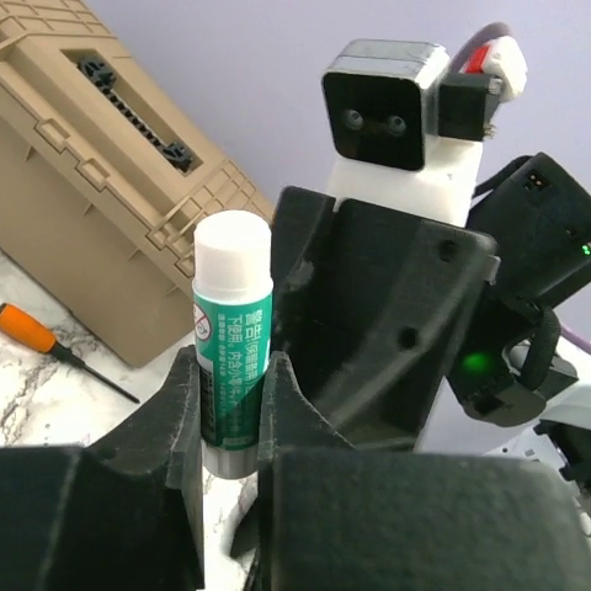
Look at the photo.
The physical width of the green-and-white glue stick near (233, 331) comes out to 1.9 centimeters.
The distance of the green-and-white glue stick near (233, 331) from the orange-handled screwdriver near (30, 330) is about 44.5 centimeters.
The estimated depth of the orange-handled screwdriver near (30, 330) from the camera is 49.4 centimeters.
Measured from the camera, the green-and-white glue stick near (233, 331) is 11.5 centimeters away.
